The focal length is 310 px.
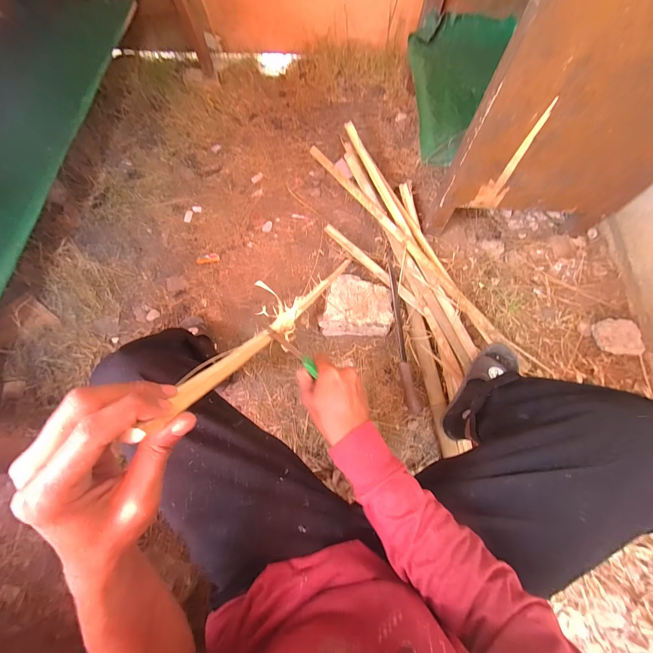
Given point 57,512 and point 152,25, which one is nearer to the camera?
point 57,512

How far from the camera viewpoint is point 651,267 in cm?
85.8

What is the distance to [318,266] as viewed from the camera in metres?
0.990

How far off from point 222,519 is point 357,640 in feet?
0.629

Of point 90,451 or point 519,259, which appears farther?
point 519,259

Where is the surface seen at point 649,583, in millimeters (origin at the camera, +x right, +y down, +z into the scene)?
(673, 535, 637)

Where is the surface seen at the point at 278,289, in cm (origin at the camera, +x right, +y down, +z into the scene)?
(-15.1, -11.6, 97.1)

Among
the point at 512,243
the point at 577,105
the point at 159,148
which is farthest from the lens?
the point at 159,148

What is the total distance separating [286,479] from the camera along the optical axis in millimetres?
402

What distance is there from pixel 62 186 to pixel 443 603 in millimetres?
1549

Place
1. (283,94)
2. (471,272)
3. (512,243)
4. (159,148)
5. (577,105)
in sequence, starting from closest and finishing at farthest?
(577,105)
(471,272)
(512,243)
(159,148)
(283,94)

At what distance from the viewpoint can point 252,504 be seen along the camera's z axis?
0.383 m

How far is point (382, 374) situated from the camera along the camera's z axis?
86.0 centimetres

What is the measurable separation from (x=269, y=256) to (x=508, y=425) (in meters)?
0.821

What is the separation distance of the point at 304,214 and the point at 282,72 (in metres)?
0.897

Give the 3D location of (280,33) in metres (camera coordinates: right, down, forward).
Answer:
(-0.200, -1.277, 1.334)

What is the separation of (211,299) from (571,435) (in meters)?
0.939

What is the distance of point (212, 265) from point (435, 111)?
856mm

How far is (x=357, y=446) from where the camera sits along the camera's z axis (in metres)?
0.339

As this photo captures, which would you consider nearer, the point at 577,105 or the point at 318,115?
the point at 577,105

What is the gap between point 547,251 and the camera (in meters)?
1.013

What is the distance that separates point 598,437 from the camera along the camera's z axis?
0.978ft

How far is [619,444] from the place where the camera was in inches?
11.24
